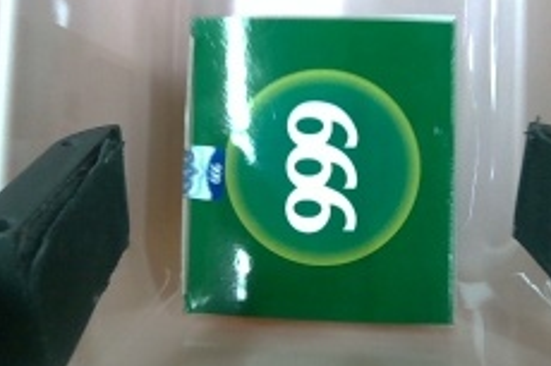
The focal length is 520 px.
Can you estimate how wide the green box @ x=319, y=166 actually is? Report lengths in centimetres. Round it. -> Approx. 8 cm.
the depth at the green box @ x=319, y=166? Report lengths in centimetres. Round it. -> Approx. 15 cm.
